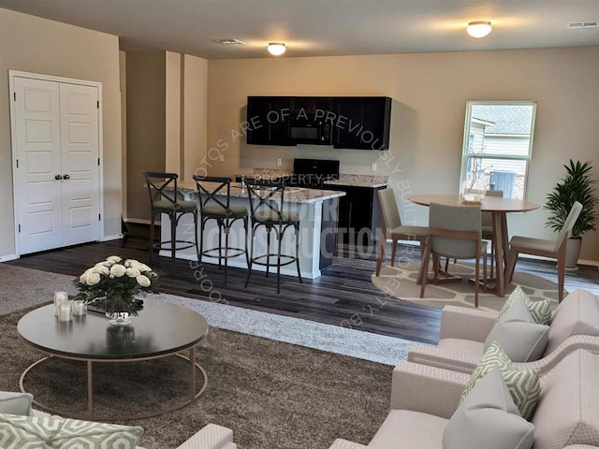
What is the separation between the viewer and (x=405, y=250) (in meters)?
7.47

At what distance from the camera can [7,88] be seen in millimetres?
5840

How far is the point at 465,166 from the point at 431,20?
252 cm

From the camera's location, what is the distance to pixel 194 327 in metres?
3.09

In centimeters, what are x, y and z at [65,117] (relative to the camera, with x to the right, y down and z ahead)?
(-281, -129, 651)

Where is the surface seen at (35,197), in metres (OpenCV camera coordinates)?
(-3.08, -0.31, 6.30)

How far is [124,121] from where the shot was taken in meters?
8.73

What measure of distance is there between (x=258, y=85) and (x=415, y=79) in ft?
8.10

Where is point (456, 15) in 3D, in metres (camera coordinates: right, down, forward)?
(1.49, -1.99, 5.15)

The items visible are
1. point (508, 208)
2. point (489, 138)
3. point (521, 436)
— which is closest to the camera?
point (521, 436)

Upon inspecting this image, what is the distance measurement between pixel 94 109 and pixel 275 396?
5157 millimetres

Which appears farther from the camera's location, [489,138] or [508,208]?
[489,138]

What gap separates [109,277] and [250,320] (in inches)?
63.4

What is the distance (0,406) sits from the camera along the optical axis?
4.54 feet

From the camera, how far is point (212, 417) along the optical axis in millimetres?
2799

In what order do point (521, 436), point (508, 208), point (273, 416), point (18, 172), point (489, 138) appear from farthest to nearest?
point (489, 138) > point (18, 172) > point (508, 208) > point (273, 416) > point (521, 436)

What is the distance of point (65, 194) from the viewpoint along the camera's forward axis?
6.66 m

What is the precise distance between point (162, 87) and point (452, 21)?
4.70 m

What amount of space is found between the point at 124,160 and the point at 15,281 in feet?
12.9

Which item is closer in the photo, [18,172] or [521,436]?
[521,436]

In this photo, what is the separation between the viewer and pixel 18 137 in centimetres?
599

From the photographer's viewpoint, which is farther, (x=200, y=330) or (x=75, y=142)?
(x=75, y=142)

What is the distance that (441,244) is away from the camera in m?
5.01
